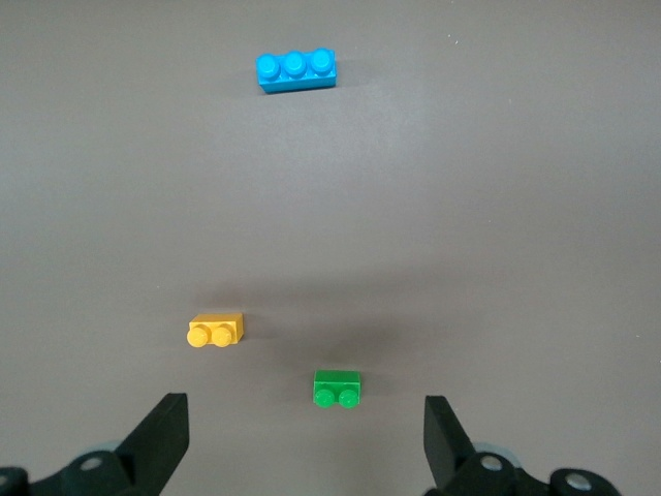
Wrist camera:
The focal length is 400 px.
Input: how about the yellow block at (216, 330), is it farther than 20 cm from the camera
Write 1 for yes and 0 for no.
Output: 1
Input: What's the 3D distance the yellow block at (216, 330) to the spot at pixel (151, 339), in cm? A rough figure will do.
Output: My estimate is 12 cm.
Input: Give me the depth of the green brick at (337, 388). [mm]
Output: Its depth is about 534 mm.
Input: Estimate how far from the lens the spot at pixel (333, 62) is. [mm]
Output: It's about 468 mm away.
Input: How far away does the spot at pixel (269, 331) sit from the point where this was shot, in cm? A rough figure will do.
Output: I'd say 57 cm.
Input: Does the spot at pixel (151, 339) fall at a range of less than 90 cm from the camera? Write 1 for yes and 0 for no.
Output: 1
